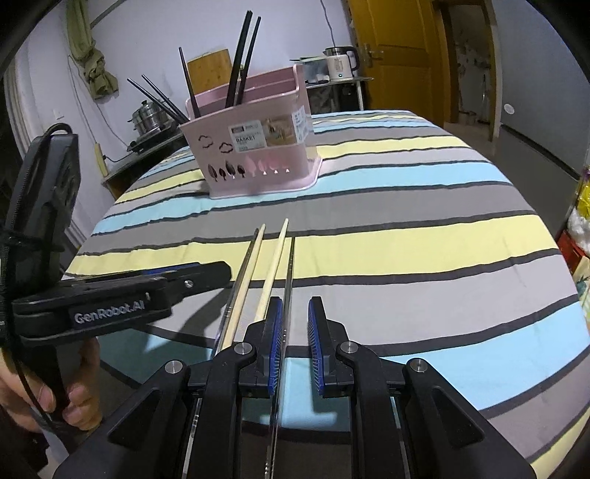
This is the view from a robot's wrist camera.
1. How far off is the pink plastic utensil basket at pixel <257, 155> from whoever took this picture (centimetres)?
About 23.2cm from the camera.
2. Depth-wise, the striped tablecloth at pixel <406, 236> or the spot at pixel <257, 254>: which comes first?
That would be the striped tablecloth at pixel <406, 236>.
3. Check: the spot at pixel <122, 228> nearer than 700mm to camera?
yes
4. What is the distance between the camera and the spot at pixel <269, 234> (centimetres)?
20.4cm.
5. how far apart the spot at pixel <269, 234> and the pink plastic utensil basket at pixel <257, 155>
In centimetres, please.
The distance is about 9.5cm.
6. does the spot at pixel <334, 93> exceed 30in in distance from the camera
yes
